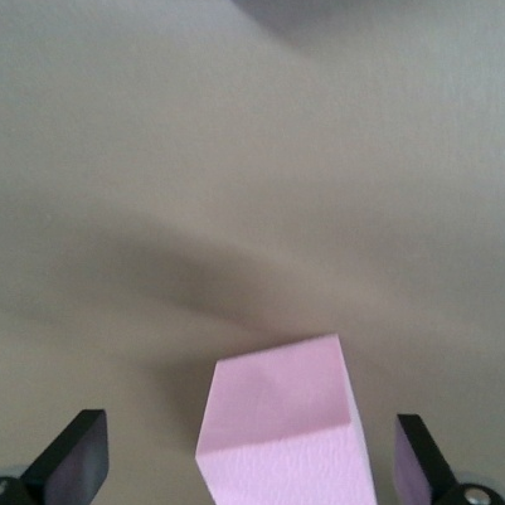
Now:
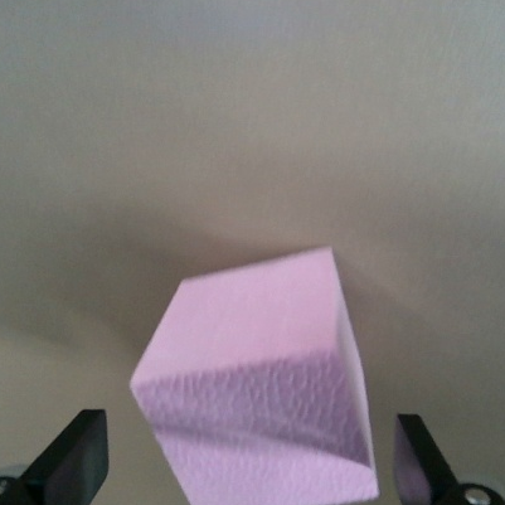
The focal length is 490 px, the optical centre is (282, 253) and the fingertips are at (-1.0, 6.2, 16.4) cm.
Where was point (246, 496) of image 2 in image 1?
out of view
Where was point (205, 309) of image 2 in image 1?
[243, 389]
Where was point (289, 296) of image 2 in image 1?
[310, 380]
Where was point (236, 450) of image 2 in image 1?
[274, 503]
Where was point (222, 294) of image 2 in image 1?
[254, 375]
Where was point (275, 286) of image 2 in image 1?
[297, 370]
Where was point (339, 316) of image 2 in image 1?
[350, 397]
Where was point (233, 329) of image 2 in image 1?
[271, 409]
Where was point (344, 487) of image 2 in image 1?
out of view
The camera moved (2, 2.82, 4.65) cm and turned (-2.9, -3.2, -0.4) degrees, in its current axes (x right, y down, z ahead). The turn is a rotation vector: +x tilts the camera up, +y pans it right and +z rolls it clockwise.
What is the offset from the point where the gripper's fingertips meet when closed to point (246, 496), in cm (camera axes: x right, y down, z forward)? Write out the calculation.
In image 1: out of view, so can't triangulate
Estimated depth ~ 14.8 cm
Right of the camera = (x - centre x) * depth / focal length = (246 - 282) * 14.8 / 490 = -1.1 cm
Down from the camera = (y - centre y) * depth / focal length = (496 - 253) * 14.8 / 490 = 7.3 cm
Offset = (right, down, depth) - fingertips = (-1.1, 7.3, 14.8) - (-1.0, 6.2, 16.4) = (-0.1, 1.1, -1.6) cm
Between the fingers? maybe
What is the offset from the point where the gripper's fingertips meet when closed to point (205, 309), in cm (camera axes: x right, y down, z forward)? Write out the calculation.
In image 1: (243, 389)
Lens distortion: small
Without the rotation = (243, 389) rotated by (2.9, 3.2, 0.4) degrees = (270, 362)
Disparity in x = 270 - 205 = 65 px
Pixels from centre = 270 - 282 = -12 px
Depth = (focal length * move right - pixels from centre * move ahead) / disparity = (490 * 2 - (-12) * 4.65) / 65 = (980 - (-55.8)) / 65 = 1035.8 / 65 = 15.9 cm
Right of the camera = (x - centre x) * depth / focal length = (205 - 282) * 15.9 / 490 = -2.5 cm
Down from the camera = (y - centre y) * depth / focal length = (309 - 253) * 15.9 / 490 = 1.8 cm
Offset = (right, down, depth) - fingertips = (-2.5, 1.8, 15.9) - (-1.0, 6.2, 16.4) = (-1.5, -4.4, -0.5) cm
Between the fingers? no
